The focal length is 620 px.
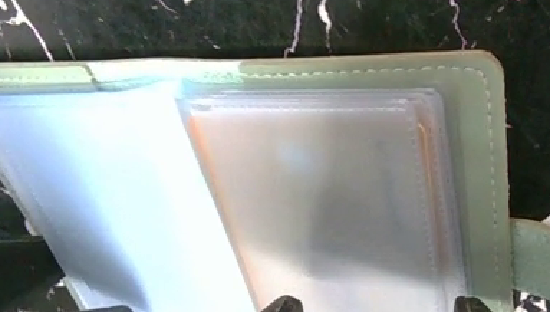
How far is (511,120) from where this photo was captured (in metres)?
0.126

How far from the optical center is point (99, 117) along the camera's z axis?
0.176m

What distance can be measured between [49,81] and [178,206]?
0.046 meters

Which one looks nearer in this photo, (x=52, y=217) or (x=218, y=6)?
(x=218, y=6)

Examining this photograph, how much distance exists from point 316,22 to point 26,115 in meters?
0.093

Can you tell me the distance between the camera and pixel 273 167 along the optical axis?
0.155 meters

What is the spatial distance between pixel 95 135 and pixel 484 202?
0.105 metres

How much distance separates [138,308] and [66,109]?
0.229ft

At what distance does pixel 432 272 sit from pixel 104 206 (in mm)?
98

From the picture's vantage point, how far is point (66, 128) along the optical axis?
0.184 meters

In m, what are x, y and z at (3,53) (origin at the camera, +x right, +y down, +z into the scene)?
(-0.070, -0.026, 0.188)

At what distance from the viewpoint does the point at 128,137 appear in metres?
0.175

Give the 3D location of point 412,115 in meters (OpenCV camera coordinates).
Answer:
(0.030, -0.009, 0.132)

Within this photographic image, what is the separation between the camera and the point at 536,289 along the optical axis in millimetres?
141

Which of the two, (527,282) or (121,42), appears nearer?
(527,282)

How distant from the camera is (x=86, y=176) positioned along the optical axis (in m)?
0.189

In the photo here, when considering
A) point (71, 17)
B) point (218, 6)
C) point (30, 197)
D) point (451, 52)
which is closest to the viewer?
point (451, 52)

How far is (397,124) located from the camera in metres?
0.135

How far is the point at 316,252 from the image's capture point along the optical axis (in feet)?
0.531

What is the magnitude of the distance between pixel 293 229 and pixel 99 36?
2.61 inches

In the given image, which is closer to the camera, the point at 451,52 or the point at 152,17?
the point at 451,52

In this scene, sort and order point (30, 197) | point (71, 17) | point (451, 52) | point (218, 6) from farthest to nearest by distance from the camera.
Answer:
point (30, 197) > point (71, 17) > point (218, 6) > point (451, 52)

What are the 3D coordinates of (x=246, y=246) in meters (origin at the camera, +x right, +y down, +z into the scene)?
(-0.007, 0.025, 0.172)
